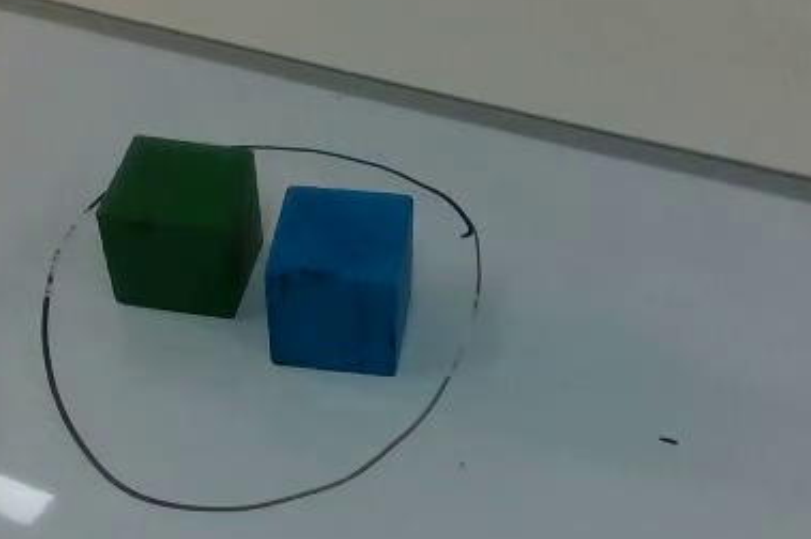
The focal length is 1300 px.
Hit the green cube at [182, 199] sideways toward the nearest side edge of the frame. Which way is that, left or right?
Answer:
left
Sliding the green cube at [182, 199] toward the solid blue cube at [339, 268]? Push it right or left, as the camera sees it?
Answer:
right
